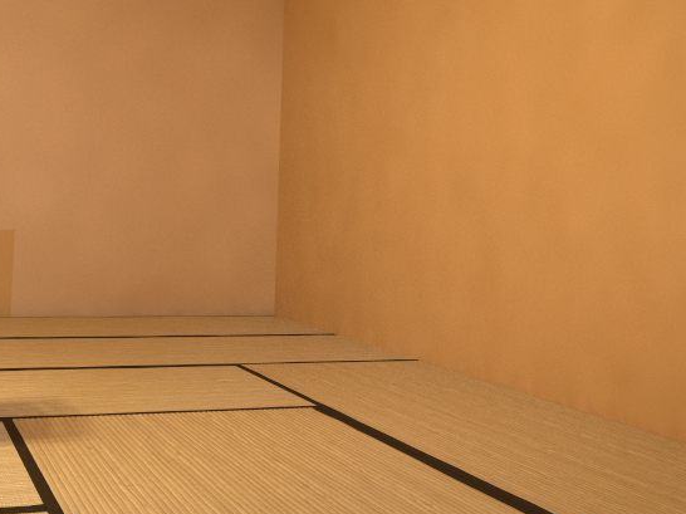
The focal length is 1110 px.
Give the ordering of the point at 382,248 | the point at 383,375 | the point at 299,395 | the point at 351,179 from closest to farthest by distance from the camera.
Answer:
the point at 299,395 → the point at 383,375 → the point at 382,248 → the point at 351,179

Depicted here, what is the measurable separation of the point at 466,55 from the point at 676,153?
138 cm

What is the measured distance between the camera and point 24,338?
16.7 ft

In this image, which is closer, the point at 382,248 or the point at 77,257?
the point at 382,248

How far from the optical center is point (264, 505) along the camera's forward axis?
2.36 meters

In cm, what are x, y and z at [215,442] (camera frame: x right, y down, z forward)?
(-34, 50, 298)

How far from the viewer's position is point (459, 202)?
449 centimetres

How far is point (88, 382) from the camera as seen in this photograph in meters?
3.91

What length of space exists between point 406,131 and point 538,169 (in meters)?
1.12

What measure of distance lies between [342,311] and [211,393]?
193cm

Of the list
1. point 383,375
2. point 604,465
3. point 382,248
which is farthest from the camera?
point 382,248

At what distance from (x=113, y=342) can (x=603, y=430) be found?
251 centimetres

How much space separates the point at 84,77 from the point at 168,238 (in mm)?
1008

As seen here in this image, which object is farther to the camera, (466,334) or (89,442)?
(466,334)

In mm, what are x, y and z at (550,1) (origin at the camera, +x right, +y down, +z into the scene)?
(728, -893, 3880)

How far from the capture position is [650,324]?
335 cm

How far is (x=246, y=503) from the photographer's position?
239cm

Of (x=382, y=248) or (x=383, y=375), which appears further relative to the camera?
(x=382, y=248)

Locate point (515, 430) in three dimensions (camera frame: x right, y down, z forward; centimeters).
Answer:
(51, 51, 329)

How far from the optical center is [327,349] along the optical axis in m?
5.06

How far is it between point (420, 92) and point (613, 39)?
55.0 inches

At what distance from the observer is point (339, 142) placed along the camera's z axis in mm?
5685

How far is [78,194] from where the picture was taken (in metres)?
6.14
